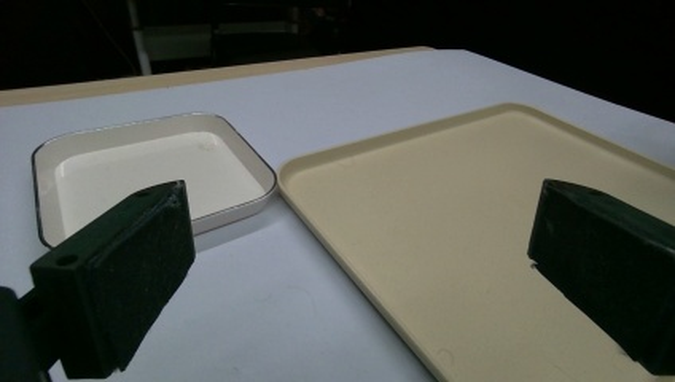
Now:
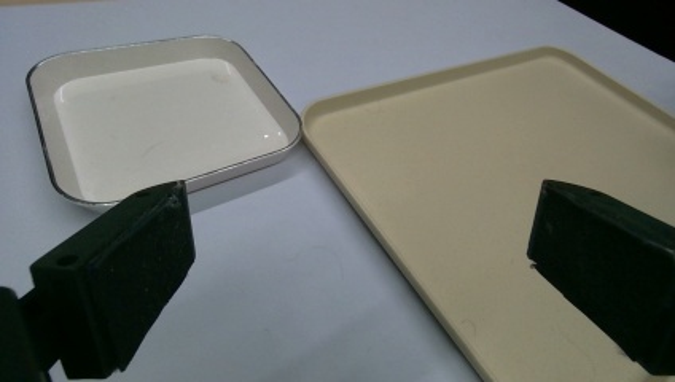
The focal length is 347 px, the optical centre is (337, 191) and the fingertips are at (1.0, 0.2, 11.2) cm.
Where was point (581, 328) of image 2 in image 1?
[568, 353]
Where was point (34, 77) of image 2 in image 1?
[38, 154]
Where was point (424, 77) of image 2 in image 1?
[393, 133]
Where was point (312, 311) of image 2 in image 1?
[283, 348]
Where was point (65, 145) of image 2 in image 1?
[59, 211]
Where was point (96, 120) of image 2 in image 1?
[90, 188]
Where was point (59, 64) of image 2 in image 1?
[63, 143]
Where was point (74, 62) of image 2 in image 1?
[75, 141]
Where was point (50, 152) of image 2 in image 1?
[42, 214]
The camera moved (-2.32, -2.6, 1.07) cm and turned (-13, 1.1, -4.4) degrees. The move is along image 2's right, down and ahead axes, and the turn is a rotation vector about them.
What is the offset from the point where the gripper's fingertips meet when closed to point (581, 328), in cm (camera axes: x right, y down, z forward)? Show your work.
Same point in image 1: (568, 353)
Lens distortion: small
Without the rotation = (568, 353) rotated by (13, -1.1, 4.4) degrees = (532, 279)
Shift in x = 532 - 581 = -49 px
Pixels from centre = 532 - 337 = 195 px
Depth = (focal length * move right - pixels from centre * move ahead) / shift = (347 * (-2.32) - 195 * 1.07) / (-49) = (-805.04 - 208.65) / (-49) = -1013.69 / (-49) = 20.7 cm
Right of the camera: about 14.8 cm
Down from the camera: about 8.3 cm
From the fingertips = (right, down, depth) - fingertips = (14.8, 8.3, 20.7) - (1.0, 0.2, 11.2) = (13.8, 8.1, 9.5) cm
Would closing now pinch that exact spot? no
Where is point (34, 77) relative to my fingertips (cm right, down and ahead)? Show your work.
Same point in image 1: (38, 154)
Lens distortion: small
Without the rotation = (38, 154) rotated by (13, -1.1, 4.4) degrees = (15, 44)
Shift in y = 44 - 77 = -33 px
Pixels from centre = 44 - 191 = -147 px
Depth = (focal length * move down - pixels from centre * move ahead) / shift = (347 * (-2.6) - (-147) * 1.07) / (-33) = (-902.2 - (-157.29)) / (-33) = -744.91 / (-33) = 22.6 cm
Right of the camera: about -20.0 cm
Down from the camera: about -7.5 cm
From the fingertips = (right, down, depth) - fingertips = (-20.0, -7.5, 22.6) - (1.0, 0.2, 11.2) = (-21.0, -7.7, 11.4) cm
Would closing now pinch that exact spot? no
